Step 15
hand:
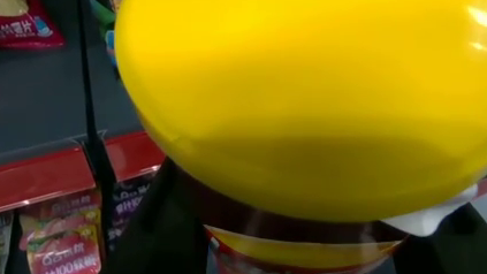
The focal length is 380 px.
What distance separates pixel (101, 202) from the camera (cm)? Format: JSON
{"estimate_cm": 74.8}

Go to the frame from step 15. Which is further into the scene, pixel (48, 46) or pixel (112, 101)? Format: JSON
{"estimate": "pixel (48, 46)"}

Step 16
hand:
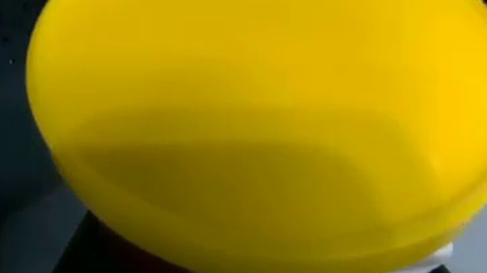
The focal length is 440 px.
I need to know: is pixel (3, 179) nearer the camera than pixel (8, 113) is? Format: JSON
{"estimate": true}

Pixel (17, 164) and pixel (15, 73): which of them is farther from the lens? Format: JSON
{"estimate": "pixel (15, 73)"}

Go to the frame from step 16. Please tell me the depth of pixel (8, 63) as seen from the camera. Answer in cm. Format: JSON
{"estimate_cm": 42.2}

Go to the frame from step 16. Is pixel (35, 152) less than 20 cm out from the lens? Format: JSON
{"estimate": false}

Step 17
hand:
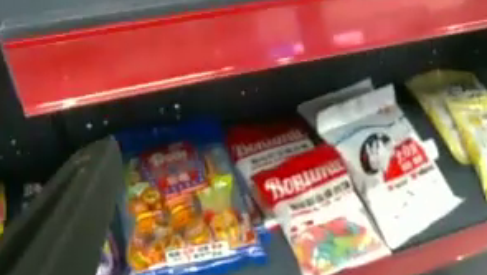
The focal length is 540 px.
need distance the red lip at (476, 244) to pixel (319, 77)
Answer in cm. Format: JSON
{"estimate_cm": 33.9}

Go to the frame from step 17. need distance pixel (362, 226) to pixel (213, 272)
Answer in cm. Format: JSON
{"estimate_cm": 20.1}

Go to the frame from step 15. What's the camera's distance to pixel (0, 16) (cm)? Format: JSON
{"estimate_cm": 40.3}

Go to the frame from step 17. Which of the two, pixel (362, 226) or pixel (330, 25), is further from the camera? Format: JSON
{"estimate": "pixel (362, 226)"}

